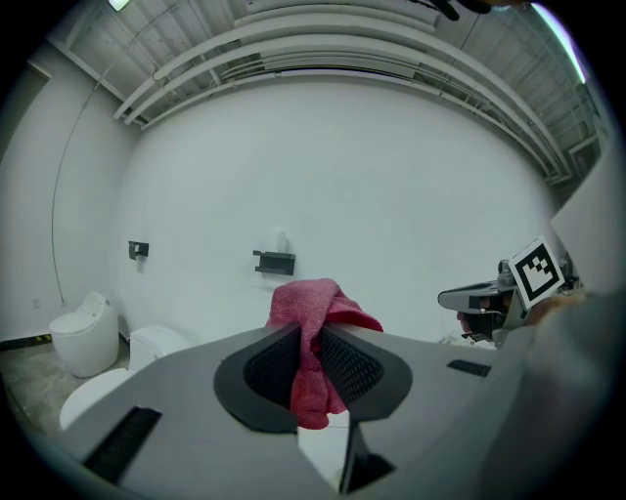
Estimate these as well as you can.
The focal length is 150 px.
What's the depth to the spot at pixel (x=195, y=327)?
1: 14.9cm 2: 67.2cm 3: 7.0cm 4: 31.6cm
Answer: 2: 67.2cm
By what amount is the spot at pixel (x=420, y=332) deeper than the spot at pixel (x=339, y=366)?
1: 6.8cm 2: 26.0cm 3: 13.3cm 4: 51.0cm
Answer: 4: 51.0cm
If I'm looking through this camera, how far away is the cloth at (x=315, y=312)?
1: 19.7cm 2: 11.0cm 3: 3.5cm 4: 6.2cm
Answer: 2: 11.0cm
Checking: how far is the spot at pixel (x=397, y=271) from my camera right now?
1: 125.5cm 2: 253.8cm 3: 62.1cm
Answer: 3: 62.1cm
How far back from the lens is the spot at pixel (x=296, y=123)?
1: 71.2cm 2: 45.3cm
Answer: 1: 71.2cm
